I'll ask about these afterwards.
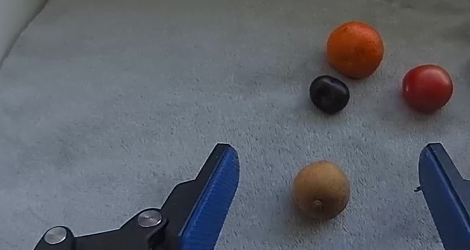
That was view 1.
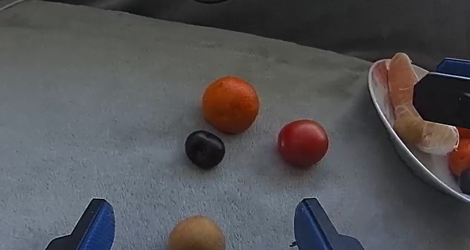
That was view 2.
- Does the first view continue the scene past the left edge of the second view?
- Yes
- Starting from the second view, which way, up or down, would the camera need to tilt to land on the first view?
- Down
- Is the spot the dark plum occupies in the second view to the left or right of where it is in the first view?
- Left
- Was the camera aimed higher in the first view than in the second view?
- No
